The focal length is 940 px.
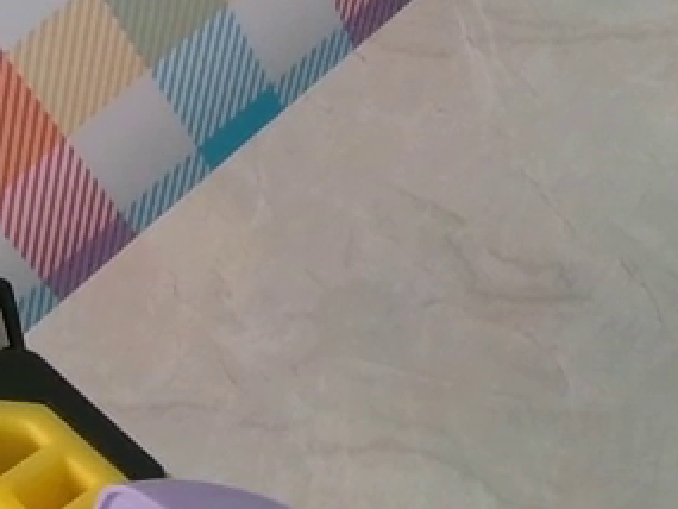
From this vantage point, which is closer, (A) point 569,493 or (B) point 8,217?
(A) point 569,493

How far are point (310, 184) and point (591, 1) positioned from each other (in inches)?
9.36

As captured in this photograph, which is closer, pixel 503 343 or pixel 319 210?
pixel 503 343

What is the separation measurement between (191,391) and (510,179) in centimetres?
23.7

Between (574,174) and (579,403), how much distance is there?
0.535 feet

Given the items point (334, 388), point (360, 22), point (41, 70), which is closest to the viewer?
point (334, 388)

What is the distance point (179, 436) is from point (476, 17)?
0.401 meters

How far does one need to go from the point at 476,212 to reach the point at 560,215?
0.050 meters

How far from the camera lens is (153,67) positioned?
2.448ft

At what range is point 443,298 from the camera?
0.559 m

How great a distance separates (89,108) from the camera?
72.3cm

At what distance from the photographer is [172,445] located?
55.7cm

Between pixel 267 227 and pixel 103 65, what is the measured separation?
193mm

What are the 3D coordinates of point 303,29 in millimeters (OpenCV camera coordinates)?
(-33, -197, 826)

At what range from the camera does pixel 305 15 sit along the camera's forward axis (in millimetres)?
822

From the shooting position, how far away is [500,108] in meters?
0.660

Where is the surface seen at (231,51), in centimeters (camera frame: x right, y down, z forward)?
(-9.1, -17.2, 78.7)

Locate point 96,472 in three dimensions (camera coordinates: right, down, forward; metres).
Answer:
(-0.036, 0.032, 0.135)

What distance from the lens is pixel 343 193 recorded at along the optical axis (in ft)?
2.163

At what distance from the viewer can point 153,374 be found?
0.605 metres

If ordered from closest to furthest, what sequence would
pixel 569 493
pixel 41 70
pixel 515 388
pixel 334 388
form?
pixel 569 493
pixel 515 388
pixel 334 388
pixel 41 70

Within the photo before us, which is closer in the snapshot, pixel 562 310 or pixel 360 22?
pixel 562 310

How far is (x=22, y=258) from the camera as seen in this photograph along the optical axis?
734 mm
